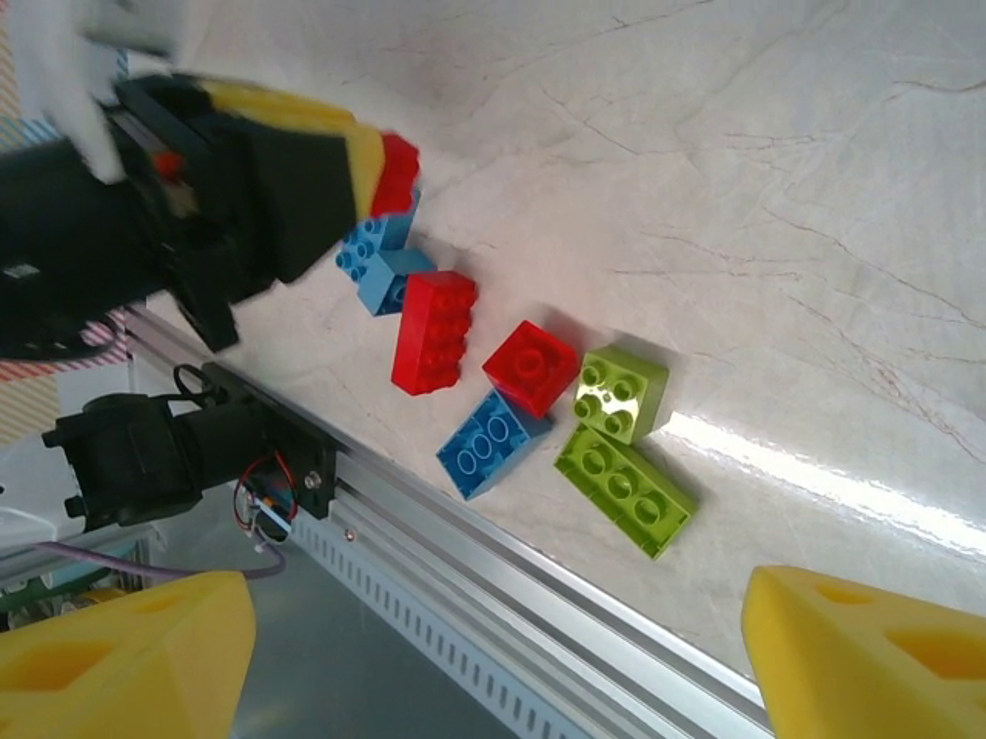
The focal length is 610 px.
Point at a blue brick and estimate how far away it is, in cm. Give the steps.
Pixel: (501, 431)
Opposite edges: (465, 421), (514, 465)
Size in the image = √((514 - 465)² + (465 - 421)²) = 66 px
Physical size ≈ 3.5 cm
Depth = focal length × physical size / size in the image = 610 × 3.5 / 66 = 32.3 cm
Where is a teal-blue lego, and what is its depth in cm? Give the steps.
Pixel: (378, 234)
Opposite edges: (341, 267), (416, 208)
Size in the image = √((416 - 341)² + (267 - 208)²) = 95 px
Physical size ≈ 5.8 cm
Depth = focal length × physical size / size in the image = 610 × 5.8 / 95 = 37.2 cm
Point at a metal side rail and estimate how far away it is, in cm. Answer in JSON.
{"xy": [563, 662], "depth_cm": 33.3}
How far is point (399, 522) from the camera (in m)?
0.41
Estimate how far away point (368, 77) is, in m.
0.35
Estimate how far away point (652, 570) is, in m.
0.28
